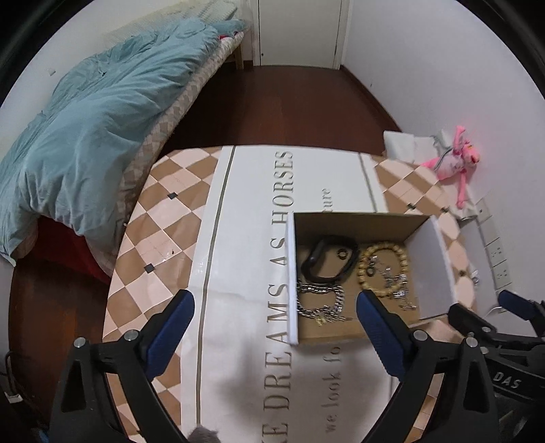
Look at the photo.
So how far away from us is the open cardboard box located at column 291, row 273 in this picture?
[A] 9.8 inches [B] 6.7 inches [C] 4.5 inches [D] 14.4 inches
B
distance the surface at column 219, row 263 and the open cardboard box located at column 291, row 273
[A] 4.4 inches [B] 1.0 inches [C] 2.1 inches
A
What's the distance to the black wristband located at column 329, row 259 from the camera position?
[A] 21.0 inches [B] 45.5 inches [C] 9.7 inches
C
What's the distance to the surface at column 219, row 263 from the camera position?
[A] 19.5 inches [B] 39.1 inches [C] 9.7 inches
C
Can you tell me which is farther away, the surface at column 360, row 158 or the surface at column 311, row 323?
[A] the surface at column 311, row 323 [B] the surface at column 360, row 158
B
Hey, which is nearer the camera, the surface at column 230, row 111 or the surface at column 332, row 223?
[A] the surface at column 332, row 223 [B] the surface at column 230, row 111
A
